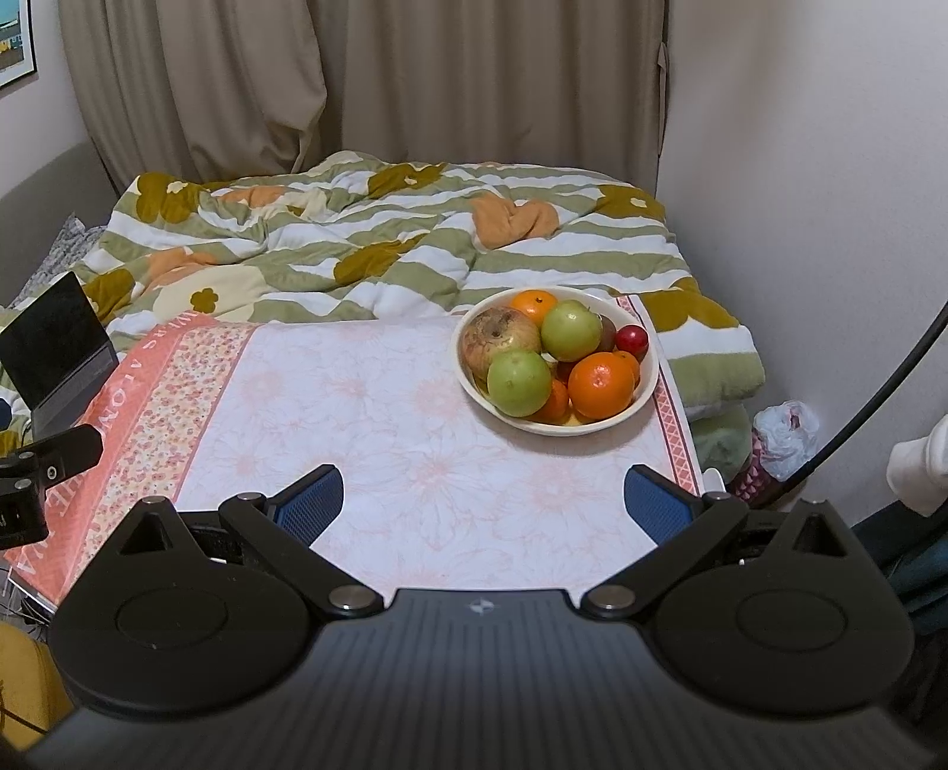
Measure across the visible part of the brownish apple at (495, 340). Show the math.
True span ~ 7.4 cm
Endpoints: (461, 364), (530, 318)
Span in pixels = sqrt((530 - 461)**2 + (364 - 318)**2) = 83 px
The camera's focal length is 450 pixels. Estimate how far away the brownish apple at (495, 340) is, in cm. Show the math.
Depth = focal length * true span / span in pixels = 450 * 7.4 / 83 = 40.1 cm
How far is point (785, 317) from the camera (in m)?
0.75
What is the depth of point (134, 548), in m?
0.06
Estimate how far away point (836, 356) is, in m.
0.60
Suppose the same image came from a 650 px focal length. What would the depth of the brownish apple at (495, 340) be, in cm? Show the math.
Depth = focal length * true span / span in pixels = 650 * 7.4 / 83 = 58.0 cm
